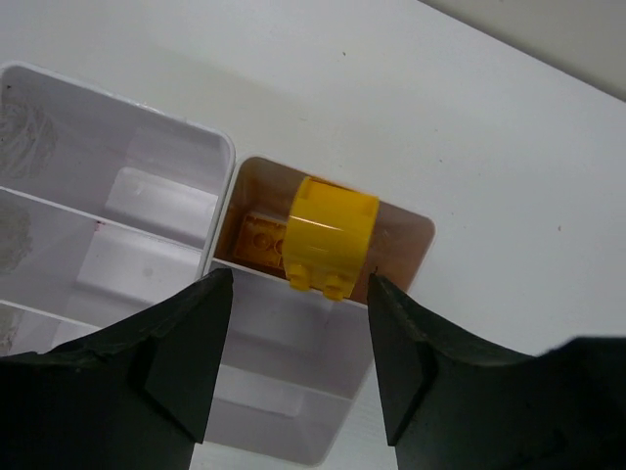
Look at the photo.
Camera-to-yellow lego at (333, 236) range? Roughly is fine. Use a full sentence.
The distance between the lens and the yellow lego at (333, 236) is 0.15 metres.
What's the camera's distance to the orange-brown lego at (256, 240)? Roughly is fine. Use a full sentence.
The range from the camera to the orange-brown lego at (256, 240) is 0.27 metres.
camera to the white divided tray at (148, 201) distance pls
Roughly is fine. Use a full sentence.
The white divided tray at (148, 201) sits 0.28 metres from the camera.
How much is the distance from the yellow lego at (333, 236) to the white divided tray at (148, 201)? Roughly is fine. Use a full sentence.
The vector from the yellow lego at (333, 236) to the white divided tray at (148, 201) has a length of 0.18 metres.
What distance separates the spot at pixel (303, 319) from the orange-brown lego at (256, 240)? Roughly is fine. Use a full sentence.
The orange-brown lego at (256, 240) lies at a distance from the spot at pixel (303, 319) of about 0.07 metres.
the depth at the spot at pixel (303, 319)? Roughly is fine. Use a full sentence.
From the viewpoint of this photo, the spot at pixel (303, 319) is 0.29 metres away.
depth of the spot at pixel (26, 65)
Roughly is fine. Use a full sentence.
Measured from the camera, the spot at pixel (26, 65) is 0.15 metres away.
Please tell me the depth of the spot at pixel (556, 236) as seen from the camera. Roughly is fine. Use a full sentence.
From where the picture was taken, the spot at pixel (556, 236) is about 0.34 metres away.
